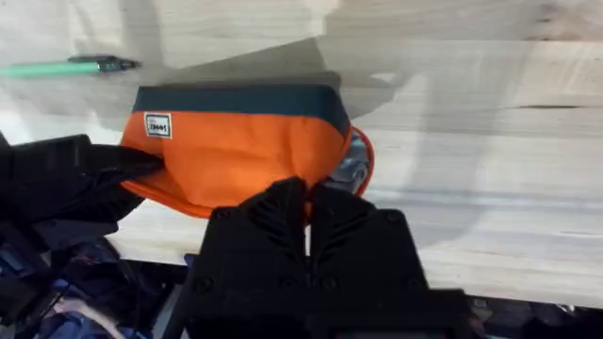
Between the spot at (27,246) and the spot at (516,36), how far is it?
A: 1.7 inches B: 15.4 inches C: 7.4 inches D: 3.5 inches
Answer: B
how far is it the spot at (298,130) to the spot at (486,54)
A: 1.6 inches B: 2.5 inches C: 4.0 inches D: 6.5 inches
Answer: D
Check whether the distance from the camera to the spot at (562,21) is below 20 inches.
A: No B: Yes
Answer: B
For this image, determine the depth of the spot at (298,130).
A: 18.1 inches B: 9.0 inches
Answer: B
